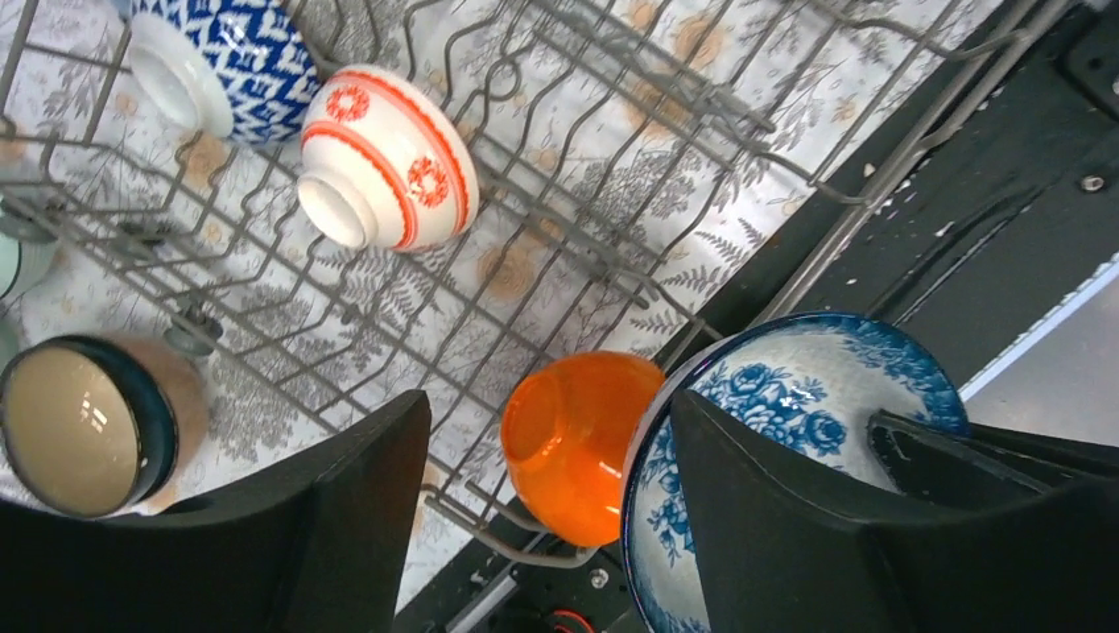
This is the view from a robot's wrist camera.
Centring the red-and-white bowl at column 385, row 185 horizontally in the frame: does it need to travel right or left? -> right
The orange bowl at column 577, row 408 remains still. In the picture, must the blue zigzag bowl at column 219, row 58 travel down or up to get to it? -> down
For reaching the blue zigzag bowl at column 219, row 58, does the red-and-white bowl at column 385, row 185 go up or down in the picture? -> up
